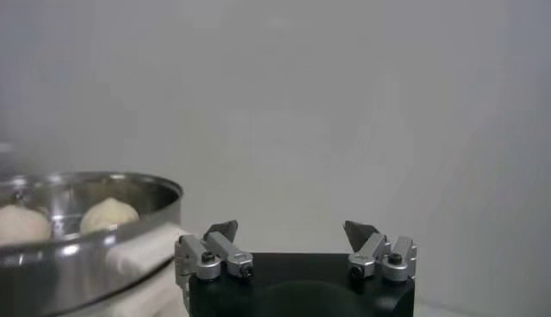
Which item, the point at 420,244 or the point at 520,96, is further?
the point at 420,244

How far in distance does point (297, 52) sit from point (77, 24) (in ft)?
2.055

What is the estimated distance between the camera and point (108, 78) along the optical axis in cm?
73.0

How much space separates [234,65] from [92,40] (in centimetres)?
43.1

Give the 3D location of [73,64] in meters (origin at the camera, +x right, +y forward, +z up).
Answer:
(-0.564, 0.767, 0.262)

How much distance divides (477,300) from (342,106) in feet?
1.366

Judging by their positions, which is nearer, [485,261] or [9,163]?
[485,261]

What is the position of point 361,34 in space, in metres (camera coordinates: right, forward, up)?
(0.149, 0.507, 0.227)

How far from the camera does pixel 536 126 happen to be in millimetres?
432

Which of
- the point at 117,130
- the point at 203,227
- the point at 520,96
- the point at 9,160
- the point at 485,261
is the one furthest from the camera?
the point at 9,160

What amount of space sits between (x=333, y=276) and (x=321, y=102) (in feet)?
1.442

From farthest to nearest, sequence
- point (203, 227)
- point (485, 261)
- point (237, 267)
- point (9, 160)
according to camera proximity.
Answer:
point (9, 160), point (203, 227), point (485, 261), point (237, 267)

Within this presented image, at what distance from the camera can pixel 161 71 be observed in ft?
2.193

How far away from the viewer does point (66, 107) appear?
31.27 inches

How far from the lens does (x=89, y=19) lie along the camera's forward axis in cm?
72.9

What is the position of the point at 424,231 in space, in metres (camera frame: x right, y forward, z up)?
(0.263, 0.505, -0.129)

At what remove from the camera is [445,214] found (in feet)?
1.610

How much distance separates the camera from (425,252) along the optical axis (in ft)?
1.670

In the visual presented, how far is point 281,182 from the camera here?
0.591 metres

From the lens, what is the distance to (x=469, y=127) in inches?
18.22

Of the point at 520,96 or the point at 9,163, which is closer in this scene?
the point at 520,96

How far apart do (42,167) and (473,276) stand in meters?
1.139

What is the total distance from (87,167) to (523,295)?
102.0 centimetres
